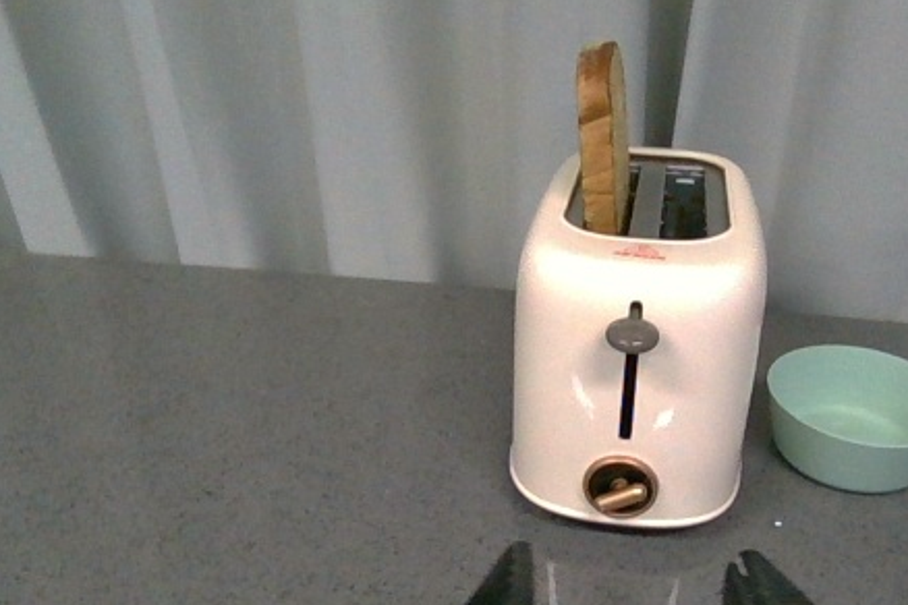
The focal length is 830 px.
> How far does the arm still need to advance before the fingertips are even with the brown slice at pixel (600, 79)?
364 mm
> For alignment with the white pop-up toaster at pixel (637, 326), what lateral step should the arm take?
30 mm right
> vertical offset, wrist-cam image, gripper line to the brown slice at pixel (600, 79)
2 mm up
> Would the hand remain short of the white pop-up toaster at pixel (637, 326) following a 200 mm forward move along its axis? Reply YES or NO.
YES
